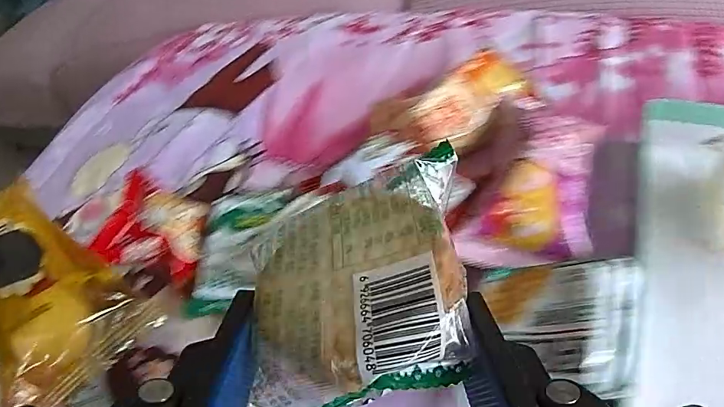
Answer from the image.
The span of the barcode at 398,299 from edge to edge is 1.9 cm.
